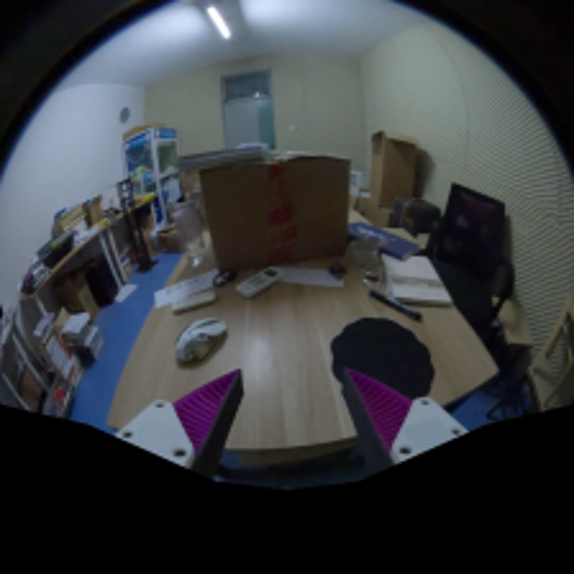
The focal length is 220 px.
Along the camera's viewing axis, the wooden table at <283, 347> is 0.420 m out.
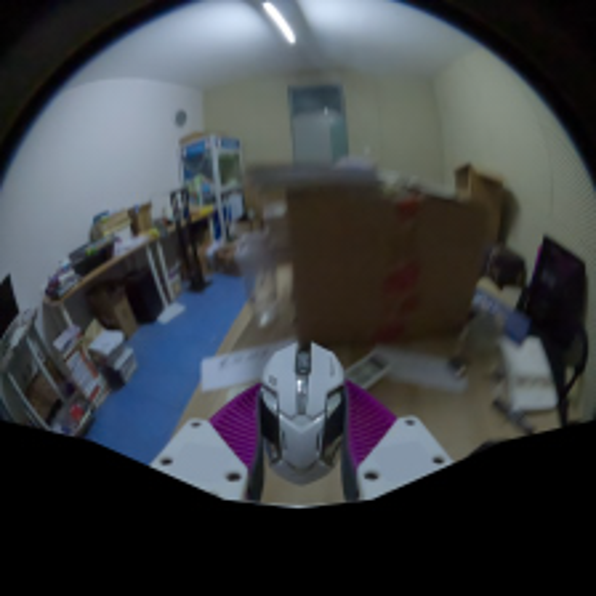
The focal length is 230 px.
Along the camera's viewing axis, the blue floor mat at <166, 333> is 1.794 m out.
